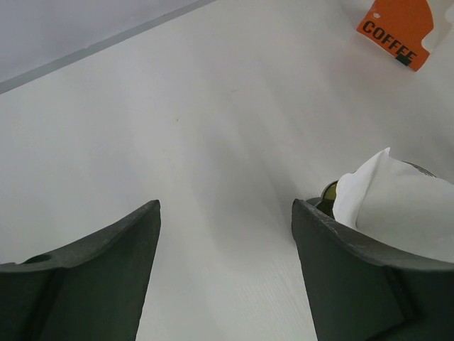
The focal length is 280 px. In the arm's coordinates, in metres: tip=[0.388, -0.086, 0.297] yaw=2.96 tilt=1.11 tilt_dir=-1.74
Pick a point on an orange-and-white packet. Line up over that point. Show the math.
Orange-and-white packet: at (408, 28)
Where the gripper would land: (234, 226)
Error right in the image ≈ 0.269 m
Error up in the image ≈ 0.287 m
Image right, in the arm's axes = (cos(yaw), sin(yaw)) = (cos(2.96), sin(2.96)) = (-0.984, 0.181)
Image up, in the arm's axes = (-sin(yaw), cos(yaw)) = (-0.181, -0.984)
Move = error right × image right + error up × image up = 0.269 × (-0.984, 0.181) + 0.287 × (-0.181, -0.984) = (-0.317, -0.234) m
Goal = tip + move = (0.388, -0.086) + (-0.317, -0.234) = (0.071, -0.320) m
Distance to move = √((-0.317)² + (-0.234)²) = 0.394 m
Lined up before moving (within 0.02 m)? 0.394 ≥ 0.02, so no
